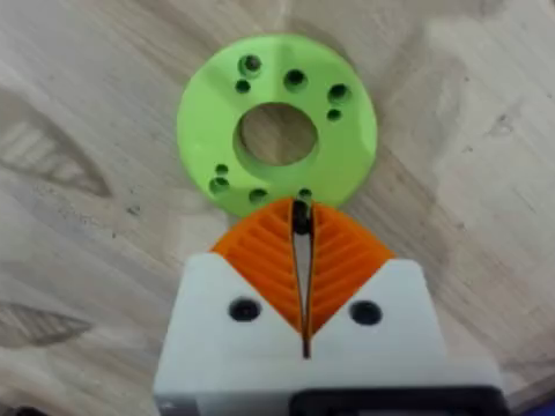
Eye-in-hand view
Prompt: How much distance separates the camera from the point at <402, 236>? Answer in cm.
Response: 23.0 cm

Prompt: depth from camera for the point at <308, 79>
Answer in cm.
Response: 18.5 cm

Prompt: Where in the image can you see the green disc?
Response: <278, 120>

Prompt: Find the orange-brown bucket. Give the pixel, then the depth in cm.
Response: This image doesn't seem to have an orange-brown bucket in it.

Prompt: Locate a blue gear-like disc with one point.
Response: I can't see the blue gear-like disc here.

